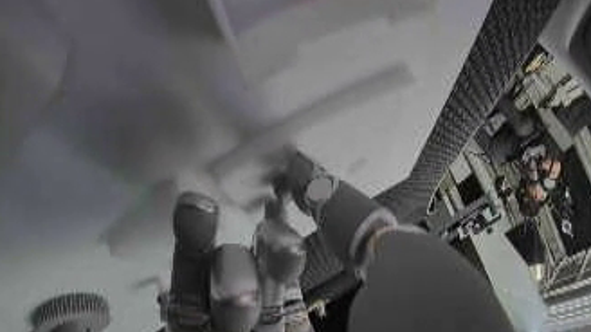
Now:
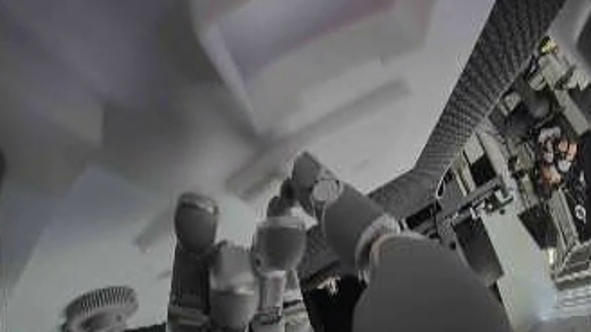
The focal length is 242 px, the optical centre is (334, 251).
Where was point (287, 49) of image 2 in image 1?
[285, 4]
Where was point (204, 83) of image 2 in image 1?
[187, 34]
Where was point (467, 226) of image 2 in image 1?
[456, 245]
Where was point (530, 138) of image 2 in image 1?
[516, 156]
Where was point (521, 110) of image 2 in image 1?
[507, 130]
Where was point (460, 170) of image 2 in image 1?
[448, 190]
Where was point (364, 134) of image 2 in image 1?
[364, 125]
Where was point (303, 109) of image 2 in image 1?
[298, 86]
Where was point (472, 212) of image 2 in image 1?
[461, 231]
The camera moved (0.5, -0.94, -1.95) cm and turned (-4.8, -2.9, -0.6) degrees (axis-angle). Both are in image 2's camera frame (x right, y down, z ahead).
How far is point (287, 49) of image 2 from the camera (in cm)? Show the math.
Same point in image 1: (285, 4)
Lens distortion: too large to triangulate
Depth by eye: about 7.6 cm
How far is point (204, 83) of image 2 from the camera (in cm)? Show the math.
Same point in image 1: (187, 34)
Lens distortion: too large to triangulate
Depth by eye: about 7.0 cm
